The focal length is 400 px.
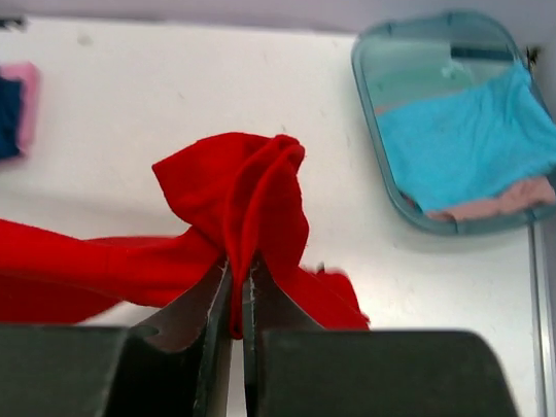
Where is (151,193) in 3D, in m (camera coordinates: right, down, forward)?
(-0.214, -0.026, 0.674)

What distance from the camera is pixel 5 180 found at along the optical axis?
0.703 meters

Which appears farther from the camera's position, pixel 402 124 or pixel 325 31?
pixel 325 31

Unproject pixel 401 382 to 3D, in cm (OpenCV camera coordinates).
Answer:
(1.0, 1.4, 3.2)

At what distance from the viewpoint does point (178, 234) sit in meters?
0.644

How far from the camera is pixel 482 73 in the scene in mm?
710

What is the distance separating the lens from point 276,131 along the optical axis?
0.702 m

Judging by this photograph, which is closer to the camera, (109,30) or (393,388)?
(393,388)

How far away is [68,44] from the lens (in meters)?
0.810

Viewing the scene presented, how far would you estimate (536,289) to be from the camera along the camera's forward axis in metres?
0.586

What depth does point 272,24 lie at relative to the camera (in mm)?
784

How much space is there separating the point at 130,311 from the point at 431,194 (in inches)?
18.97

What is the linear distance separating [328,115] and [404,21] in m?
0.193

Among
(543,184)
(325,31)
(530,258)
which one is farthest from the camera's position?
(325,31)

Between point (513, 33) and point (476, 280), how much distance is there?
449mm

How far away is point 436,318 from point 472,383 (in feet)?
1.959

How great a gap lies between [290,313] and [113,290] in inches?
3.61

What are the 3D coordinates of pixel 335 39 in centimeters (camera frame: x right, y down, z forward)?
(10.7, -31.9, 76.9)

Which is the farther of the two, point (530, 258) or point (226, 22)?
point (226, 22)

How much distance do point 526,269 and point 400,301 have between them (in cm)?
18.8

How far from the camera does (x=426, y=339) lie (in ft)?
0.113

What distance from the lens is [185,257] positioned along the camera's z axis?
0.151 metres

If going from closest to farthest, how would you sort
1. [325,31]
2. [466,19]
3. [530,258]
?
[530,258]
[466,19]
[325,31]
